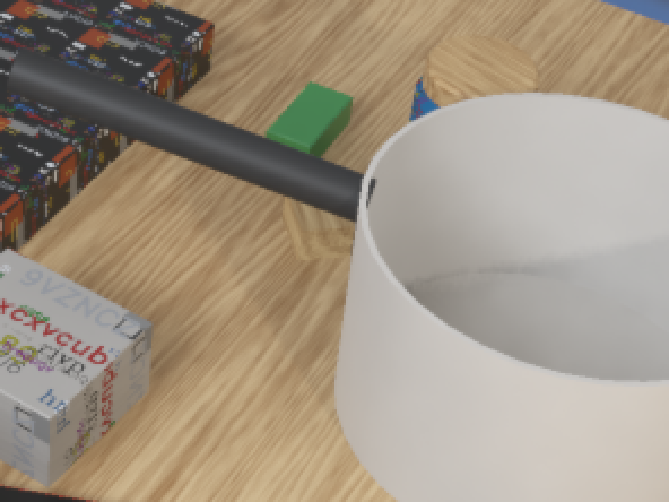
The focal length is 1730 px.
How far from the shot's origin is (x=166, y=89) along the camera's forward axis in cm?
99.0

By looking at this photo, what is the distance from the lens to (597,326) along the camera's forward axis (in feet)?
2.95

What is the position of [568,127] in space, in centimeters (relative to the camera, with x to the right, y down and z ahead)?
(11.4, -6.0, 86.6)

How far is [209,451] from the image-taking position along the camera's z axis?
31.75 inches

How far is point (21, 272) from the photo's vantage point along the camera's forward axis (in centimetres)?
81.5

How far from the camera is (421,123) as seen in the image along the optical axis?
2.715ft

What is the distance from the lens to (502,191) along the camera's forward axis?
2.913ft

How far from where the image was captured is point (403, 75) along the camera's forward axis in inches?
41.65

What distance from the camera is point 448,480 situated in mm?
767

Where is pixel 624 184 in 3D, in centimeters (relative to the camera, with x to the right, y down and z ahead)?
(14.3, -3.3, 87.8)

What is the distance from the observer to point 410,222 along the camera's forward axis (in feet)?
2.85

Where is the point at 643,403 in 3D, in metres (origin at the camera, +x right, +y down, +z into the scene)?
(0.125, 0.062, 0.715)
